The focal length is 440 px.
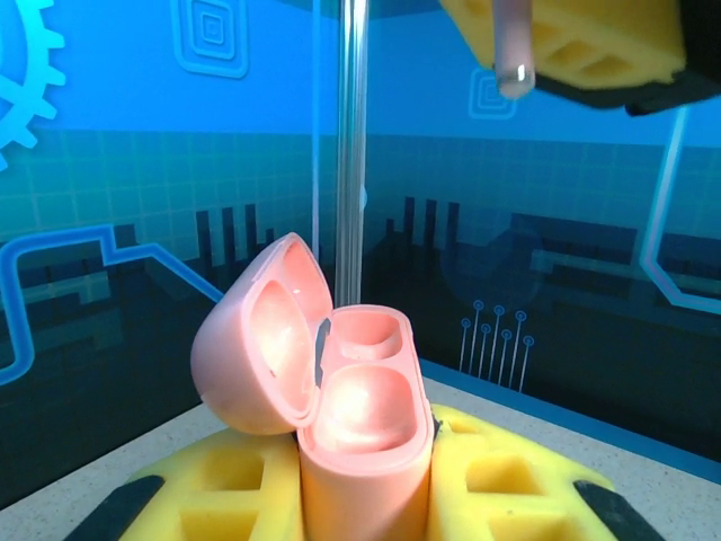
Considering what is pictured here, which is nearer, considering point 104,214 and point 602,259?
point 104,214

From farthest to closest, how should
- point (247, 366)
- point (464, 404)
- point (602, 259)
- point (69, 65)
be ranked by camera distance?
1. point (464, 404)
2. point (602, 259)
3. point (69, 65)
4. point (247, 366)

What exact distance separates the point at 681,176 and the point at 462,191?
0.976ft

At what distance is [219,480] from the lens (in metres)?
0.067

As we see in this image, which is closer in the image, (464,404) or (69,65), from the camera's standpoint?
(69,65)

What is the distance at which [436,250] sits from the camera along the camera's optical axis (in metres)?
0.783

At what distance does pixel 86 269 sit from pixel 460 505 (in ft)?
1.839

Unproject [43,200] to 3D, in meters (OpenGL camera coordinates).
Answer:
(-0.337, 0.074, -0.462)

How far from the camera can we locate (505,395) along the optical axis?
738mm

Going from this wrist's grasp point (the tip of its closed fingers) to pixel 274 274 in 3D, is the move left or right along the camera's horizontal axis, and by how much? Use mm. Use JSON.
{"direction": "left", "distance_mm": 17}

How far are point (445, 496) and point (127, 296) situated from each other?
1.909 ft

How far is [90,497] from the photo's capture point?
0.497 m

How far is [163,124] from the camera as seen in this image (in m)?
0.551

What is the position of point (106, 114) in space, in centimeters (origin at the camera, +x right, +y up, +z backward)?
(-29.0, 17.7, -49.5)

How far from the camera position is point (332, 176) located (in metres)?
0.825

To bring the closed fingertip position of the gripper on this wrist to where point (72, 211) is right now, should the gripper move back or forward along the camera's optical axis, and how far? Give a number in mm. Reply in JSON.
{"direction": "forward", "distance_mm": 393}

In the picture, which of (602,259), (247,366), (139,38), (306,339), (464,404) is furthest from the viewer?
(464,404)

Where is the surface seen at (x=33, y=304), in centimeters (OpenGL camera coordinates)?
(-35.6, -3.8, -47.2)

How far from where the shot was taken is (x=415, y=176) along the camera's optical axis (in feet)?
2.541

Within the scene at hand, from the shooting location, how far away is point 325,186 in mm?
813

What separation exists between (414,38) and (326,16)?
0.154m

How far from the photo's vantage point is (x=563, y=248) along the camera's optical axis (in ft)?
2.147

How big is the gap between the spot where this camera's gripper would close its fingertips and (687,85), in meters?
0.102

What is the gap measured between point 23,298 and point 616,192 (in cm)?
73.7

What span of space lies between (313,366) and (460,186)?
27.23 inches

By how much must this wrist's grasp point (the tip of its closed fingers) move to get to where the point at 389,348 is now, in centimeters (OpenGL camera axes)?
(0.5, 1.7, -0.4)

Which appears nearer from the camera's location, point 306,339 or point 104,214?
point 306,339
